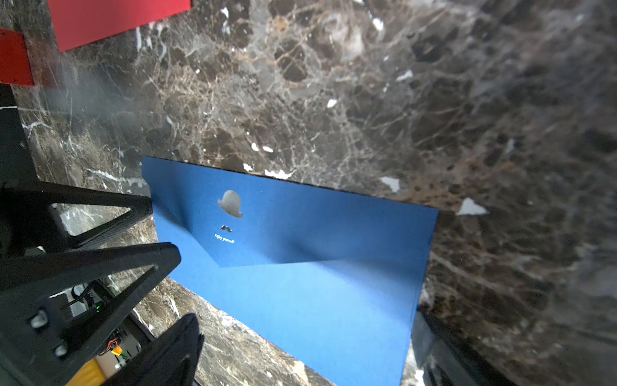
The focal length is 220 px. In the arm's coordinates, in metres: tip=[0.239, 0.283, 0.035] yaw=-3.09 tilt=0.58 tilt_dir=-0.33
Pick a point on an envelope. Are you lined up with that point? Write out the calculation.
Envelope: at (300, 266)
Where the gripper would land: (330, 289)
Offset right in the image ≈ -0.018 m
Offset up in the image ≈ 0.007 m
Image right, in the arm's axes = (cos(yaw), sin(yaw)) = (cos(-3.09), sin(-3.09)) = (-0.999, -0.052)
Image up, in the arm's axes = (-sin(yaw), cos(yaw)) = (0.052, -0.999)
Move = offset right × image right + offset up × image up = -0.018 × (-0.999, -0.052) + 0.007 × (0.052, -0.999) = (0.018, -0.006) m
Target = tip + move = (0.239, 0.283) + (0.018, -0.006) = (0.257, 0.277) m
Length of the move = √(0.018² + (-0.006)²) = 0.019 m
Lined up (within 0.02 m)? 0.019 < 0.02, so yes
